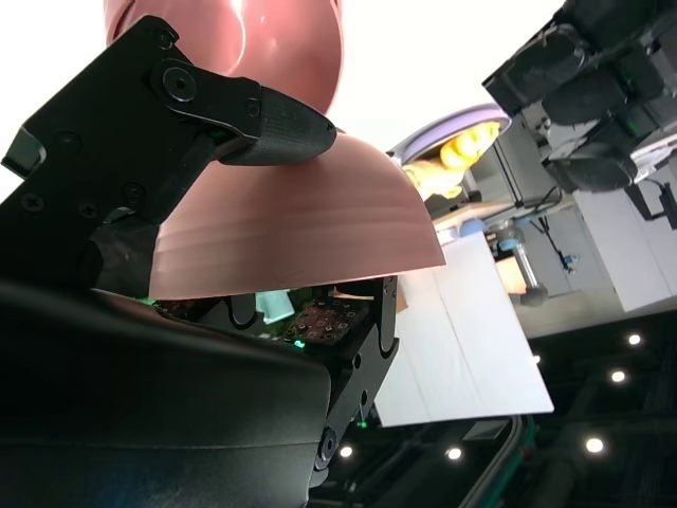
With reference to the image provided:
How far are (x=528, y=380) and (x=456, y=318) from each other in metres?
0.432

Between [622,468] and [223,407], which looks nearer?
[223,407]

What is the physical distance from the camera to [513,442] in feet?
10.674

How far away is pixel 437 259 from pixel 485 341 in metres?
2.061

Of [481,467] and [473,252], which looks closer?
[473,252]

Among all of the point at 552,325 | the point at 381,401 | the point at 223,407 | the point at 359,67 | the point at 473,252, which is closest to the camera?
the point at 223,407

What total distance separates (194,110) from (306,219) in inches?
1.68

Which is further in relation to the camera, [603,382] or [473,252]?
[603,382]

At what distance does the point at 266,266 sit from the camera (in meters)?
0.109

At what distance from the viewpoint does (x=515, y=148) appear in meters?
2.023

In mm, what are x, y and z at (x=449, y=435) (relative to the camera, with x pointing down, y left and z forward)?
(1717, -1034, 3976)

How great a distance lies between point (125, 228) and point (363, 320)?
2.95 inches

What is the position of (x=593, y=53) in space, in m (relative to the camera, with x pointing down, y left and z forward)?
(-0.096, -0.119, 0.195)

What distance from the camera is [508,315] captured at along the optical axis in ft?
6.433

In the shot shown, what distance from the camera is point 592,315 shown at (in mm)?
3701

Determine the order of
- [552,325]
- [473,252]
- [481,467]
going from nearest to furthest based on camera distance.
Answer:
[473,252] → [481,467] → [552,325]

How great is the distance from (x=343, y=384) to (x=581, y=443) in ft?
11.942

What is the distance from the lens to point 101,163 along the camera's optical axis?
0.228 feet

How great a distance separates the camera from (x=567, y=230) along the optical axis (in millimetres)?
3608

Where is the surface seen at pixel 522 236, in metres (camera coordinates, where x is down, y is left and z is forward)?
(-0.104, -0.958, 2.203)

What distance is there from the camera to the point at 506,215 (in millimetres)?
2007

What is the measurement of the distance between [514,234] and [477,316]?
1.605ft

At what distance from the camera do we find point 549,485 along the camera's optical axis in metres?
2.785
